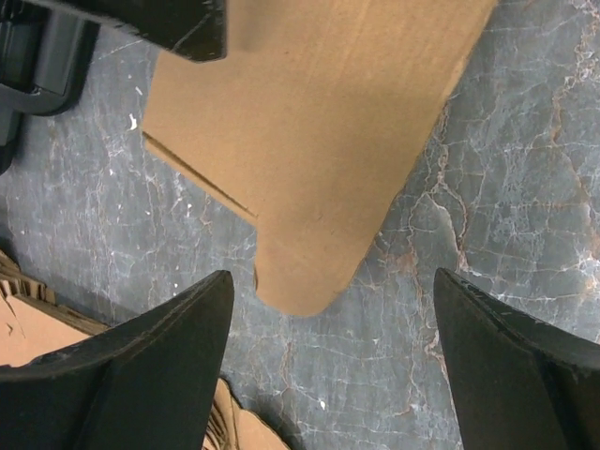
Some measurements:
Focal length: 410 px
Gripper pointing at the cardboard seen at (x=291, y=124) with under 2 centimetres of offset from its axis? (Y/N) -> N
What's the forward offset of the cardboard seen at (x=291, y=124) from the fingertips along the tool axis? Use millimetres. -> Approximately 50 millimetres
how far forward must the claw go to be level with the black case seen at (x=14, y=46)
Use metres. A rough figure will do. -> Approximately 0.20 metres
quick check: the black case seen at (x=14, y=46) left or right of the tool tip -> Left
